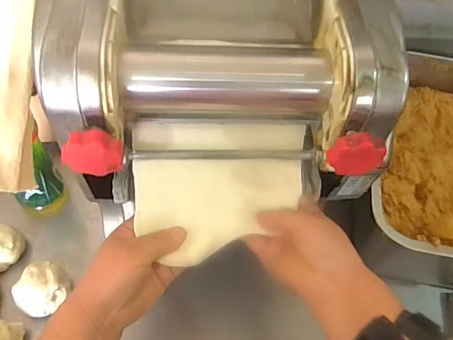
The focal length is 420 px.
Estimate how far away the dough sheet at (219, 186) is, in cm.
40.2
